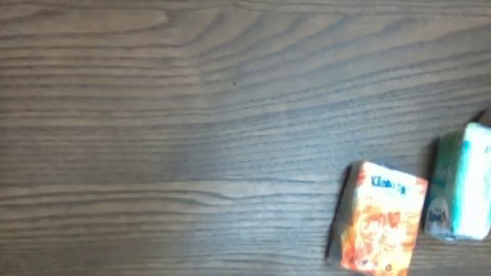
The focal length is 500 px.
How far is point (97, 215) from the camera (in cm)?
33.5
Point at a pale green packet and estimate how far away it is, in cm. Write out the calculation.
Position in the image: (459, 213)
Edge pixels: (455, 238), (473, 123)
Span in pixels = sqrt((473 - 455)**2 + (238 - 123)**2) = 116 px
True span ~ 7.6 cm
Depth = focal length * true span / span in pixels = 500 * 7.6 / 116 = 32.8 cm
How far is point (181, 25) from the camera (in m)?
0.35
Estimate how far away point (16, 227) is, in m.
0.33
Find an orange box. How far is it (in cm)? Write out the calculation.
Position in the image: (381, 204)
Edge pixels: (362, 274), (394, 171)
Span in pixels = sqrt((394 - 362)**2 + (274 - 171)**2) = 108 px
True span ~ 7.3 cm
Depth = focal length * true span / span in pixels = 500 * 7.3 / 108 = 33.8 cm
